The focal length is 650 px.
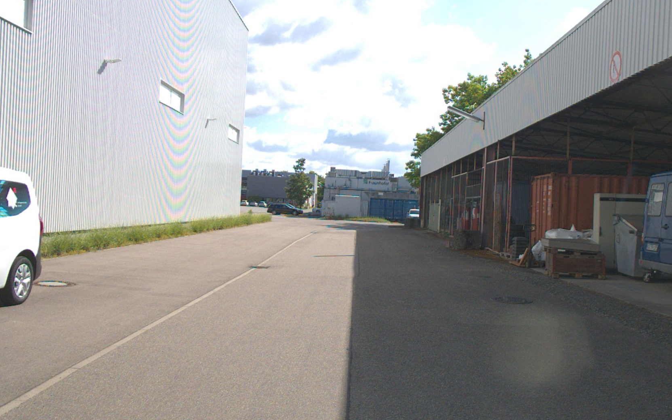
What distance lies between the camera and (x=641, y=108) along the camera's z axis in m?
21.6

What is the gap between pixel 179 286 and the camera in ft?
40.4

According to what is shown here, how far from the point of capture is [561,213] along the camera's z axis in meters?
19.1

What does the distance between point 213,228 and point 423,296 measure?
2178 centimetres

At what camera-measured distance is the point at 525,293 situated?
1195 cm

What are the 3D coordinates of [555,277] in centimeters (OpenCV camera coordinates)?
(507, 149, 1491)

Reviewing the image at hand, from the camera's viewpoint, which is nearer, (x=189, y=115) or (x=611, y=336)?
(x=611, y=336)

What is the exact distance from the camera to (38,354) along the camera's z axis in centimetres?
659

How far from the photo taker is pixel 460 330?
822 centimetres

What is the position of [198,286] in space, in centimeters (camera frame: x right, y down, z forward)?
(-258, 137, 1239)

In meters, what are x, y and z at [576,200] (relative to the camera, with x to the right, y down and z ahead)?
(7.11, -0.28, 19.09)

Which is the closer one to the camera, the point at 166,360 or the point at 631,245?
the point at 166,360

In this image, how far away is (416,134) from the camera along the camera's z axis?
205ft

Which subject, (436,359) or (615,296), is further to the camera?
(615,296)

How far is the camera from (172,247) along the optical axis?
2097 cm

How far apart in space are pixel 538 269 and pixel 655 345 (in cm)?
940

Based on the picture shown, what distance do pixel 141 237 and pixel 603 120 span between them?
58.2 feet

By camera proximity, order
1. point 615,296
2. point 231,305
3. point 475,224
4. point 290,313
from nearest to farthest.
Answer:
point 290,313, point 231,305, point 615,296, point 475,224

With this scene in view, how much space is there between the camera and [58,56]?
20.4 metres

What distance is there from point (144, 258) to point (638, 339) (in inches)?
497

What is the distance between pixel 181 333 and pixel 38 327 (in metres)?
1.67

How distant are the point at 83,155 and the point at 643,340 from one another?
64.0 feet

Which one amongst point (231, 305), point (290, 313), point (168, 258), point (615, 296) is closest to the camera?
point (290, 313)
